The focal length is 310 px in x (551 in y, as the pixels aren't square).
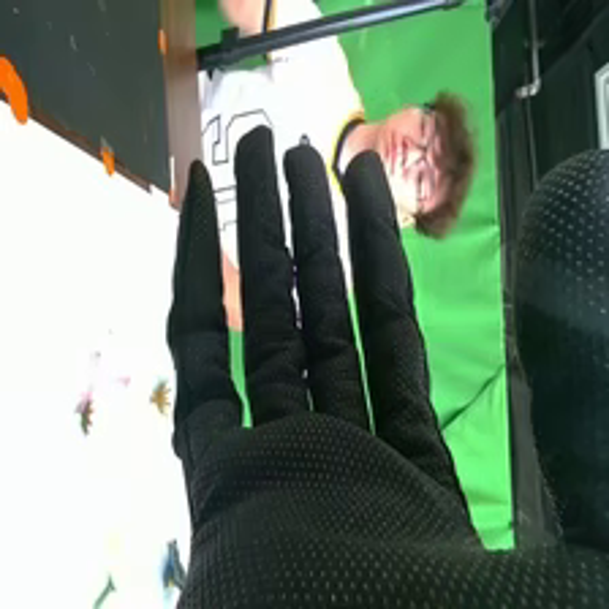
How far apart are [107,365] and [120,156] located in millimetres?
120

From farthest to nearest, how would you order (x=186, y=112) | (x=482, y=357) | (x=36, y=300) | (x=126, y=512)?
(x=482, y=357) → (x=186, y=112) → (x=126, y=512) → (x=36, y=300)

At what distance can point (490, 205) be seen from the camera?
1462 mm

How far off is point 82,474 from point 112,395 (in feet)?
0.161

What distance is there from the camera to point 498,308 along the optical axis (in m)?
1.422

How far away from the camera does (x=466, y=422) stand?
4.612 ft

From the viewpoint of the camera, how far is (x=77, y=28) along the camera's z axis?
0.833ft

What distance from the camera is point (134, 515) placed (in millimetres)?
287

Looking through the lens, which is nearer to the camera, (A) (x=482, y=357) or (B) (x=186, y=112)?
(B) (x=186, y=112)

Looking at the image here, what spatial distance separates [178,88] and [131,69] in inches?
5.76

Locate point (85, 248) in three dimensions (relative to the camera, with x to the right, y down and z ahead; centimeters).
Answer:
(-18.0, -2.4, 24.6)

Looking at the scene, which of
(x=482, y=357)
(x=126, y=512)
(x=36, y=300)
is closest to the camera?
(x=36, y=300)

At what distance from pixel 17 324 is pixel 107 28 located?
0.630ft

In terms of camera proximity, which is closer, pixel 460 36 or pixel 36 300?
pixel 36 300

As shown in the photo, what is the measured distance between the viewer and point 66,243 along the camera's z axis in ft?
0.743

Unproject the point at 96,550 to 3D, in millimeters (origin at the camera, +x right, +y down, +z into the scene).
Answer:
(-164, 109, 237)

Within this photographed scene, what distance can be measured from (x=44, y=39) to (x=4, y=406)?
150 millimetres

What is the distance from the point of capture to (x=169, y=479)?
1.177 ft

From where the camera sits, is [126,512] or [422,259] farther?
[422,259]

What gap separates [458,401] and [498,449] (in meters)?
0.223

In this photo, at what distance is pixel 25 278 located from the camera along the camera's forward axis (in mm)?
193

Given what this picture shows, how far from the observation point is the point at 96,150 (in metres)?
0.267

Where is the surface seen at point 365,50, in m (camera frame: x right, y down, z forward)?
(0.289, -0.707, 1.523)
